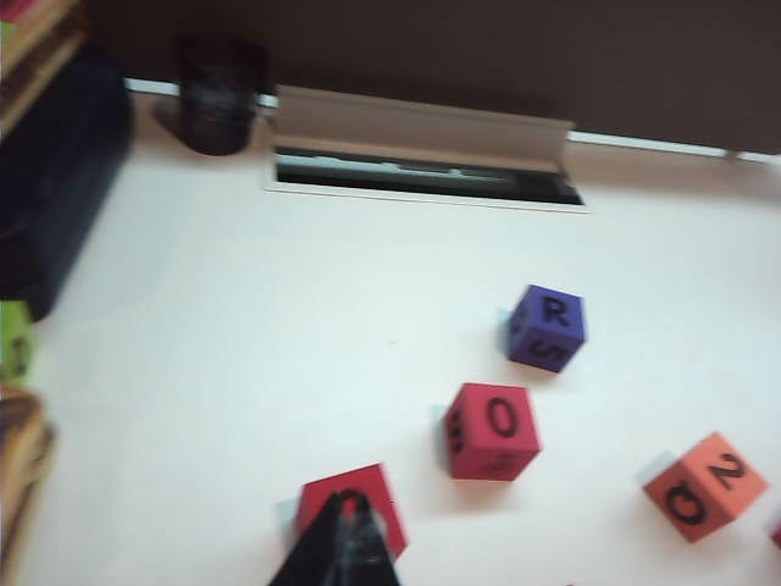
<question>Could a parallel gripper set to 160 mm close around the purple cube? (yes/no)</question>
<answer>yes</answer>
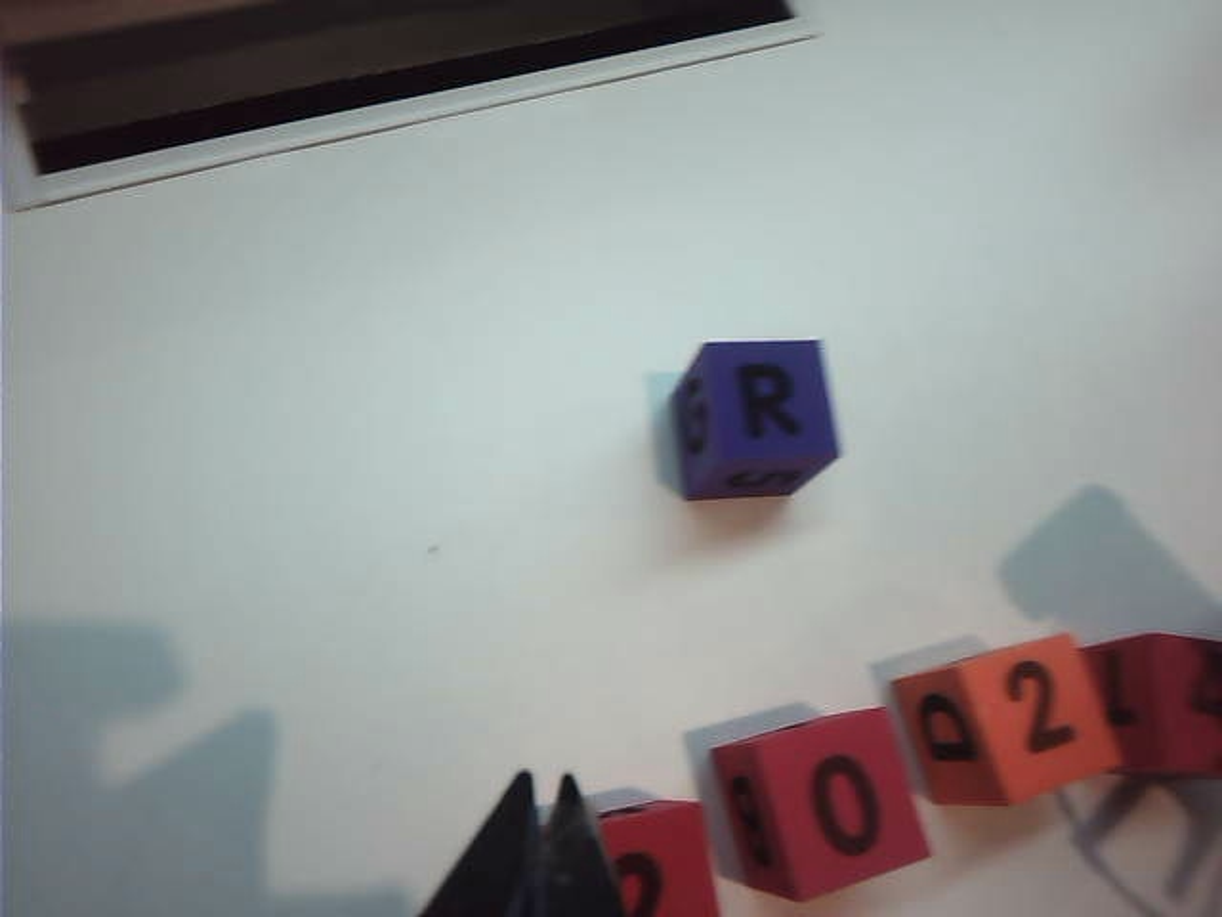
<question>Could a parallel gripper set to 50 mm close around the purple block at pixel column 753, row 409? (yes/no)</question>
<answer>no</answer>
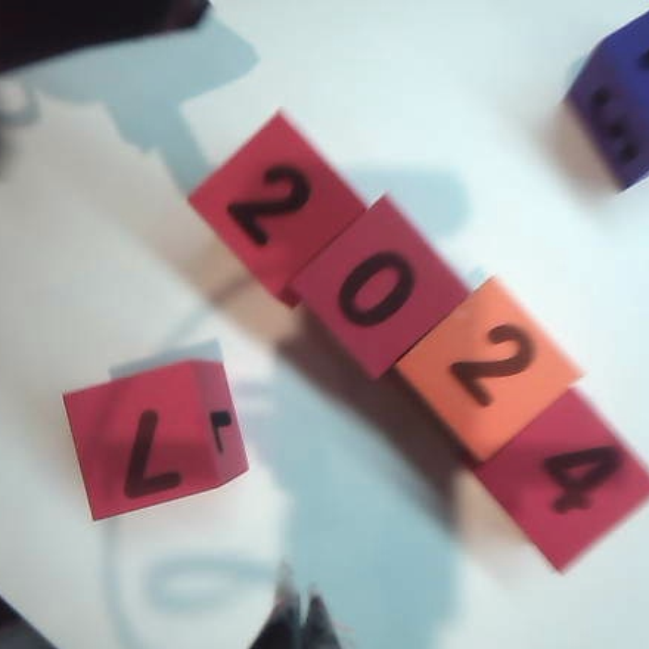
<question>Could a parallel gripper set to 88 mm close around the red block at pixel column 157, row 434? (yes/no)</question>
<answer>yes</answer>
